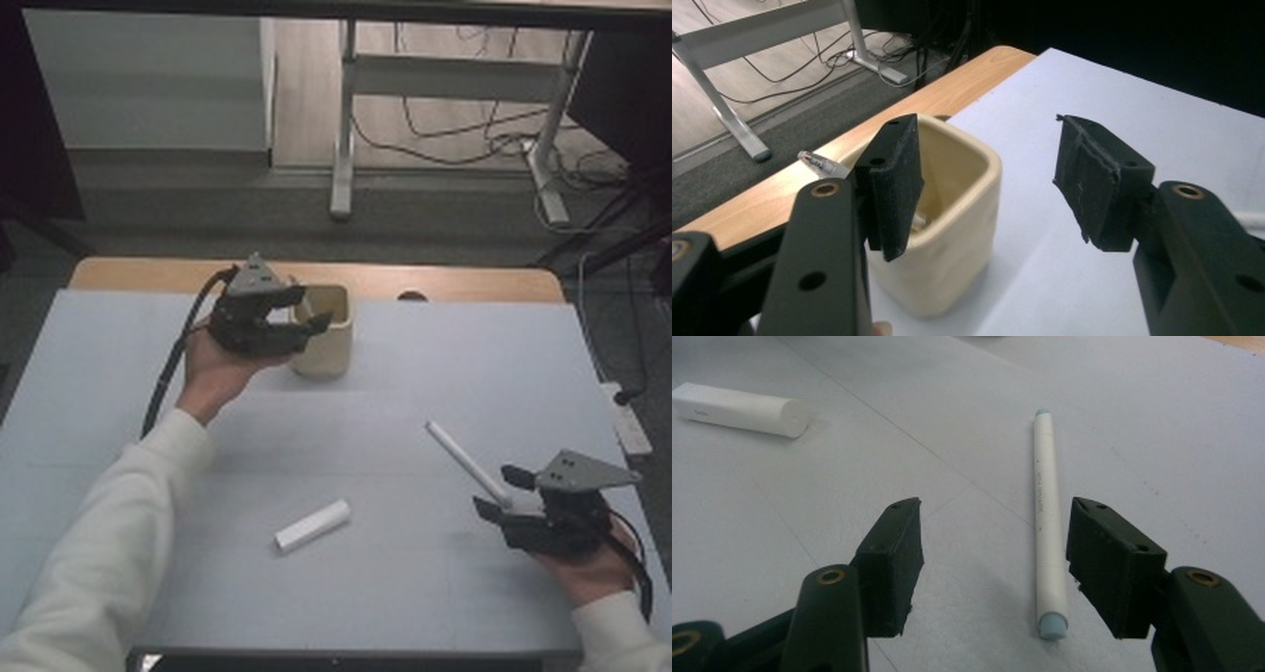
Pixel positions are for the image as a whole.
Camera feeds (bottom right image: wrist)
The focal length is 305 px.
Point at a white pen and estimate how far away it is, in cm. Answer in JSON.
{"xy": [1046, 525], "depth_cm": 15.1}
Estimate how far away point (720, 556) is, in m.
0.150
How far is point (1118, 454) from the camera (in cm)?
19.7
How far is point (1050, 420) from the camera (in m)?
0.201
